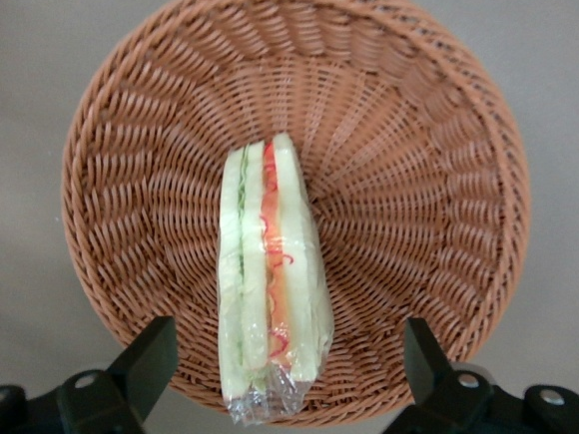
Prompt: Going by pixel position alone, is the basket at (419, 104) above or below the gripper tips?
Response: above

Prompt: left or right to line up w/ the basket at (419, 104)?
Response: right

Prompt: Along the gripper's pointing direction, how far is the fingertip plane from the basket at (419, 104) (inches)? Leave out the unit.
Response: 4.3

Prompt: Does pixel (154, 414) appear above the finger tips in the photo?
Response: no

